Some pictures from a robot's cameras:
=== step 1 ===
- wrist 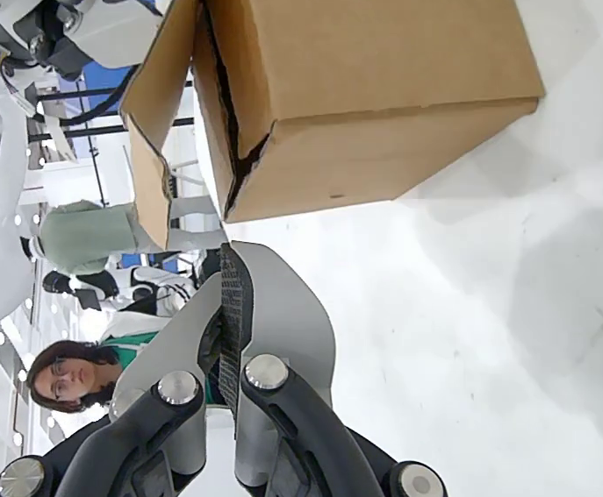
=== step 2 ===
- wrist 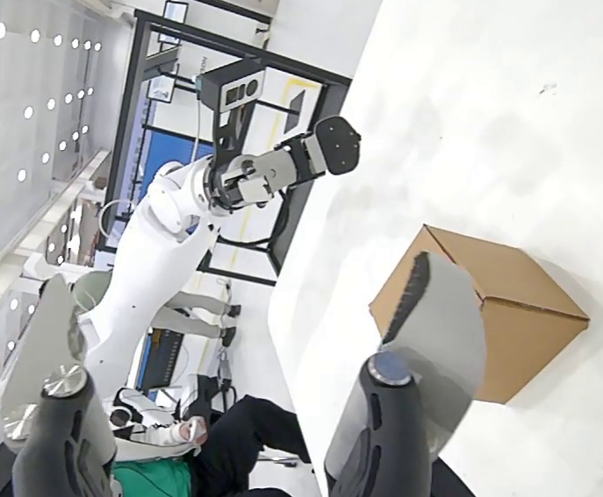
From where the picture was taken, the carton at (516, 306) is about 0.256 m away.
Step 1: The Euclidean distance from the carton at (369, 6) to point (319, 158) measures 0.041 m.
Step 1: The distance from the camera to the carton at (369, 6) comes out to 0.114 m.
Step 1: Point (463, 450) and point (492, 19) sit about 0.162 m from each other.
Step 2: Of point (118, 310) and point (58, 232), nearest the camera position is point (118, 310).
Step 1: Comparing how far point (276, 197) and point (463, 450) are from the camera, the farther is point (463, 450).
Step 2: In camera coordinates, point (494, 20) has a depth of 0.418 m.
